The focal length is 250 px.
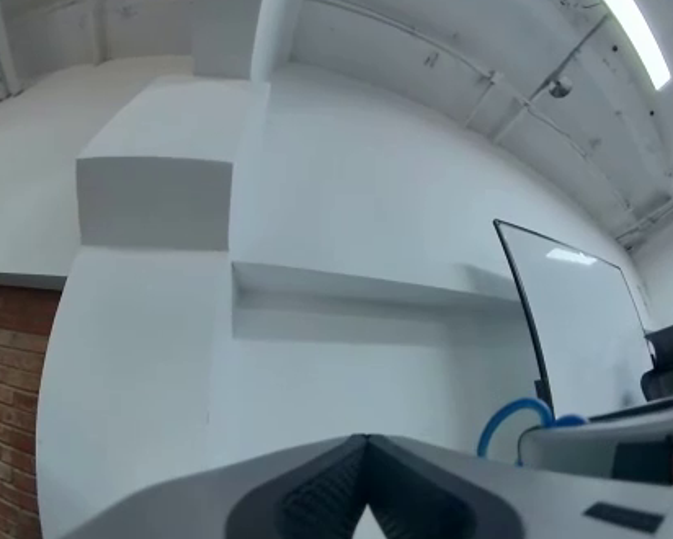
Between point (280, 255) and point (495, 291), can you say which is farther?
point (495, 291)

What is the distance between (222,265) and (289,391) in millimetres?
366

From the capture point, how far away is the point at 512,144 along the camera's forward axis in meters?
1.867

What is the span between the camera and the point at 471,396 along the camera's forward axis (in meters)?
0.728

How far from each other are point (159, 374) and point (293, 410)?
34.3 centimetres

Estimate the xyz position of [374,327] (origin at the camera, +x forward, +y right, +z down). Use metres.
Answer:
(0.779, 0.124, 0.189)

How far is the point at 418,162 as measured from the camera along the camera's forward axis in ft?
3.787

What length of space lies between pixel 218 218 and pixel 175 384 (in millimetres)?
363

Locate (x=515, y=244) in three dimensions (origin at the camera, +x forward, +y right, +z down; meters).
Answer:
(0.752, 0.631, -0.113)

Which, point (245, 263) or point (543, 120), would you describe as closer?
point (245, 263)

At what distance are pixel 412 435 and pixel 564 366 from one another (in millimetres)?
533

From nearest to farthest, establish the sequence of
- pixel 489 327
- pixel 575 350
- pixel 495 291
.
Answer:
pixel 575 350, pixel 495 291, pixel 489 327

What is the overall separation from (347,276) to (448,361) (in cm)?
49.1

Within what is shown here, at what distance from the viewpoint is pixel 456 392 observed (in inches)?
28.43

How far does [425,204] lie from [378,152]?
332 millimetres

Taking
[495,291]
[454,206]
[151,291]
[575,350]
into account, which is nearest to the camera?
[151,291]

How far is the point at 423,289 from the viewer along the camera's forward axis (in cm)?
75.3

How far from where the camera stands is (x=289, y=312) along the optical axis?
73.2cm

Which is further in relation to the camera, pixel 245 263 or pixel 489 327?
pixel 489 327

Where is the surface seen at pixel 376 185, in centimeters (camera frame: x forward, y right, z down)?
(93.5, 14.7, -32.6)

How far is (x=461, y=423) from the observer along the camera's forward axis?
2.182ft

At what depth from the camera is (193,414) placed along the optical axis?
38.1 cm

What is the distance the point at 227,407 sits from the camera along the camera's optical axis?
527 mm
